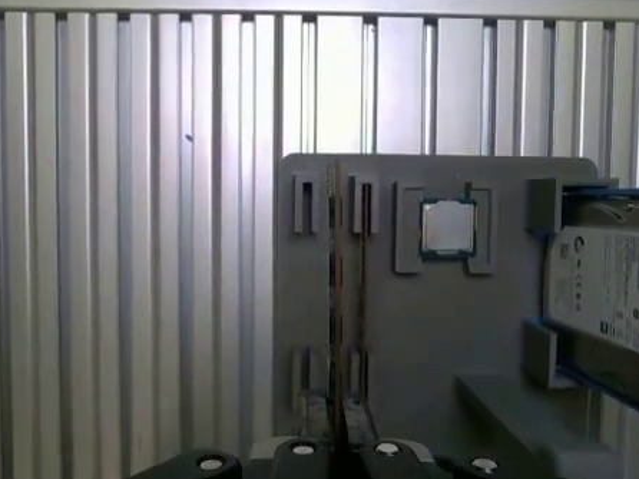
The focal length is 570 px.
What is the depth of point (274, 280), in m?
0.368
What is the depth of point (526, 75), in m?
0.366
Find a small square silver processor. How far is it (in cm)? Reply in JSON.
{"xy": [449, 221], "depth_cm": 35.1}
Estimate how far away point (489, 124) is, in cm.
36.7
